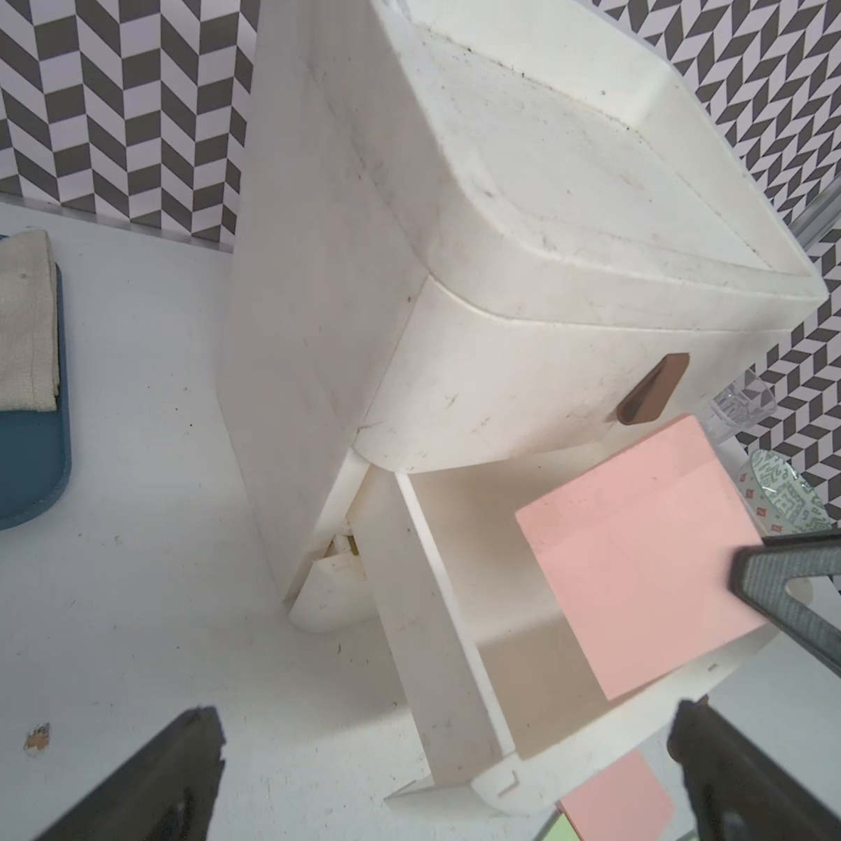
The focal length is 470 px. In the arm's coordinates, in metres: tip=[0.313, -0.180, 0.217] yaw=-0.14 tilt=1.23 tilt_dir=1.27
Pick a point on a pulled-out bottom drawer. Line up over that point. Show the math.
Pulled-out bottom drawer: pixel (542, 746)
Going straight down, the gripper lands at: (260, 820)
Gap right in the image ≈ 0.077 m
Gap up in the image ≈ 0.014 m
Image right, in the arm's axes = (cos(yaw), sin(yaw)) = (cos(-0.14), sin(-0.14)) = (0.990, -0.140)
Image up, in the arm's axes = (-sin(yaw), cos(yaw)) = (0.140, 0.990)
Move = gap right · image right + gap up · image up = 0.077 · (0.990, -0.140) + 0.014 · (0.140, 0.990) = (0.078, 0.003) m
Goal = tip + move = (0.313, -0.180) + (0.078, 0.003) = (0.391, -0.177) m
Distance to move = √(0.078² + 0.003²) = 0.078 m
Lined up to begin with (within 0.02 m)? 0.078 ≥ 0.02, so no
